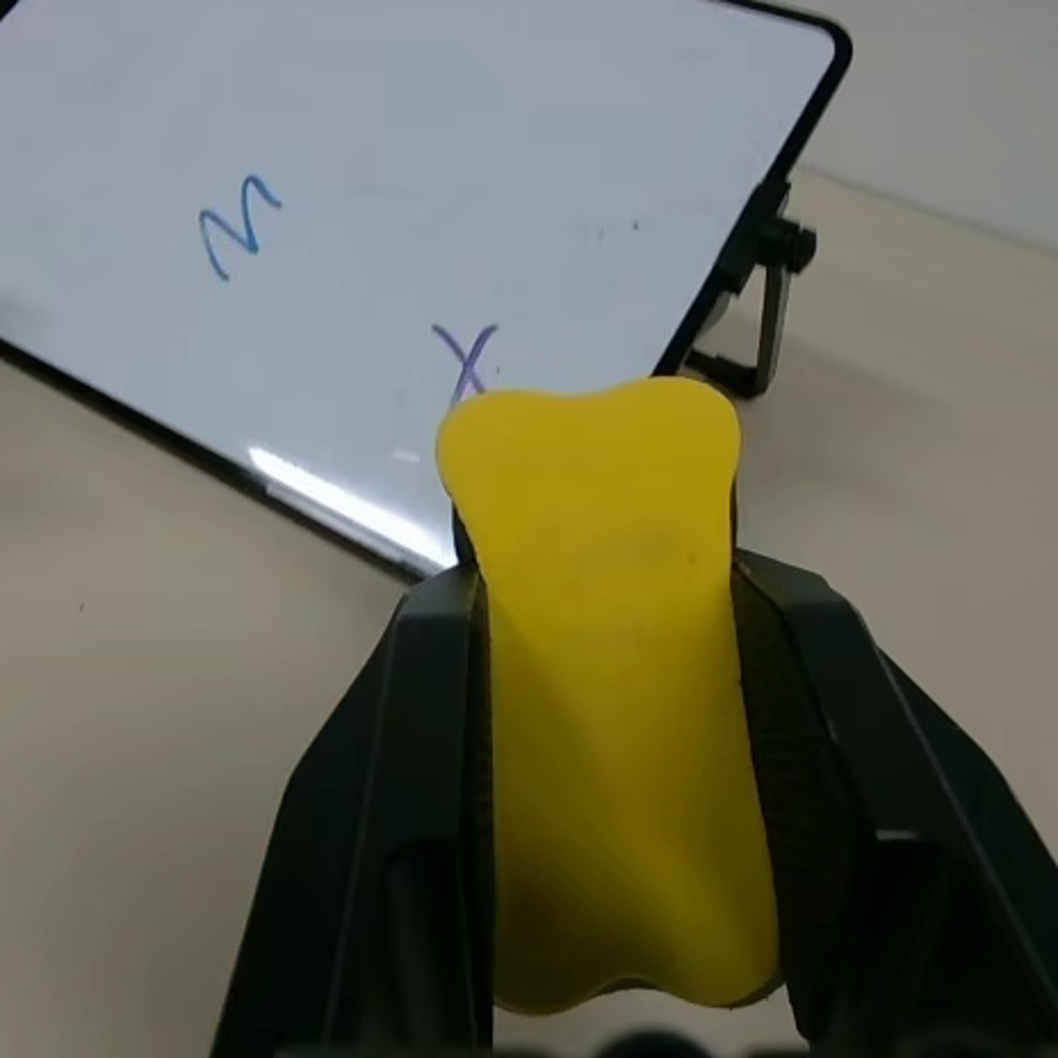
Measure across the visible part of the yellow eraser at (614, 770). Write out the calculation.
True size ≈ 6.1 cm
Opposite edges: (585, 395), (631, 986)
Apparent size = √((631 − 585)² + (986 − 395)²) = 593 px
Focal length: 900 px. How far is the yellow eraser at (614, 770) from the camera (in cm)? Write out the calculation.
Distance from the camera = focal length × true size / apparent size = 900 × 6.1 / 593 = 9.3 cm
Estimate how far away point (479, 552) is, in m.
0.095
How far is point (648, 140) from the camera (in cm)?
25.3
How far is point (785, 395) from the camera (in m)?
0.324
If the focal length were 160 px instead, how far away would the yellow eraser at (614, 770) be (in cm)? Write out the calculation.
Distance from the camera = focal length × true size / apparent size = 160 × 6.1 / 593 = 1.6 cm
